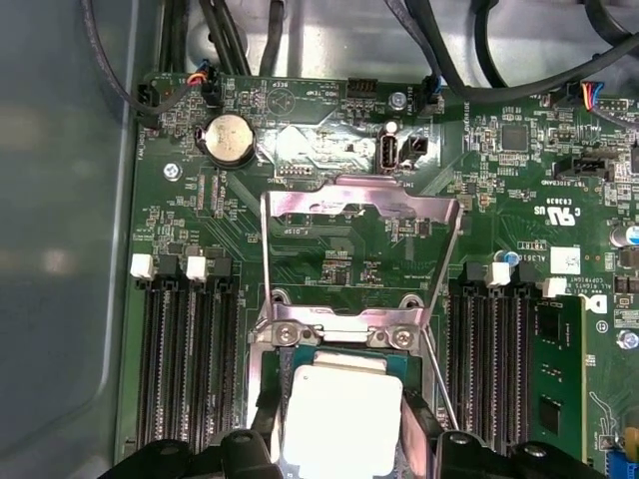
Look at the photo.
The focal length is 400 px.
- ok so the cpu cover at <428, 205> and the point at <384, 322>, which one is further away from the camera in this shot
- the point at <384, 322>
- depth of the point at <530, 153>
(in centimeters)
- 17.2 cm
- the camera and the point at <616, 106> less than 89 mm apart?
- no
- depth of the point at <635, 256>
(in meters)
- 0.169 m
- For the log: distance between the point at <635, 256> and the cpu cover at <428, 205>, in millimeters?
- 119 mm
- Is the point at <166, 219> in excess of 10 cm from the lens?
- yes
